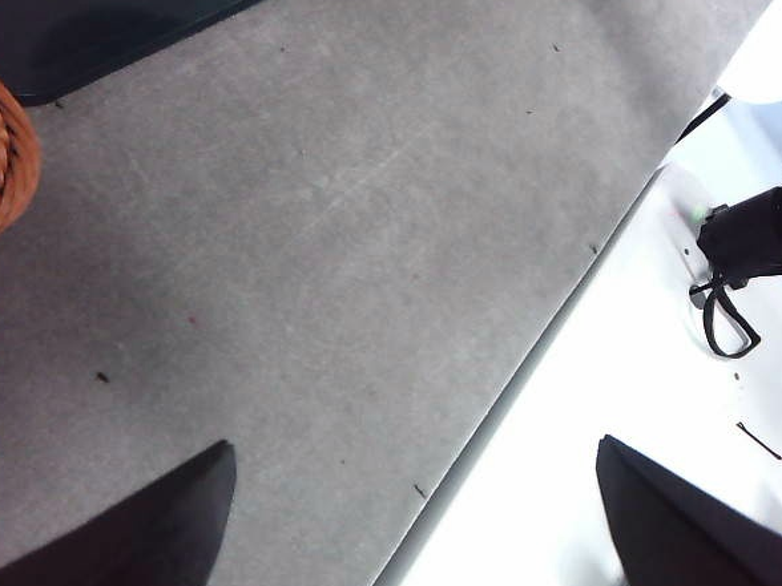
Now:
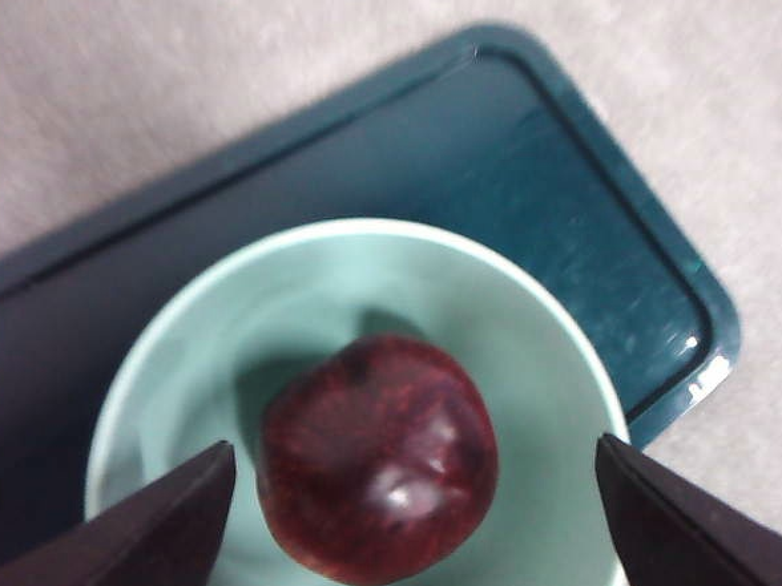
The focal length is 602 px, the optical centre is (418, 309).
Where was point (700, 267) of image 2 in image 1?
out of view
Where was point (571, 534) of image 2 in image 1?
out of view
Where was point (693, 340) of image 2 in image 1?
out of view
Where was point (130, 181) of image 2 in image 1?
out of view
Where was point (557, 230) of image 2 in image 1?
out of view
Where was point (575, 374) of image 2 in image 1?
out of view
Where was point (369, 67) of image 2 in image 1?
out of view
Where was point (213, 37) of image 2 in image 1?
out of view
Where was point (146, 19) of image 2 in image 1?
out of view
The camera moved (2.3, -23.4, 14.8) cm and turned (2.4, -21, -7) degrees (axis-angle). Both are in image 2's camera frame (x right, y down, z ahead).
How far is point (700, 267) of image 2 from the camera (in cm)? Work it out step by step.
Match in image 1: out of view, so can't triangulate
Depth by eye: about 23.1 cm
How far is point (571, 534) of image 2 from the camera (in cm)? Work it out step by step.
Match in image 1: out of view, so can't triangulate
Depth by eye: about 15.6 cm
